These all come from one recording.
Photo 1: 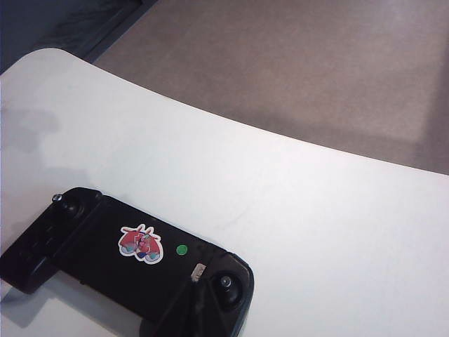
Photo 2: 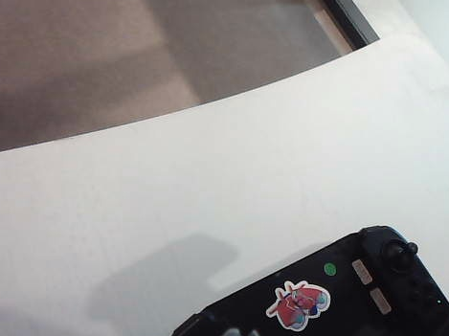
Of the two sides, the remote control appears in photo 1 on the left.
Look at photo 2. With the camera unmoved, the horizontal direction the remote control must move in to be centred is left.
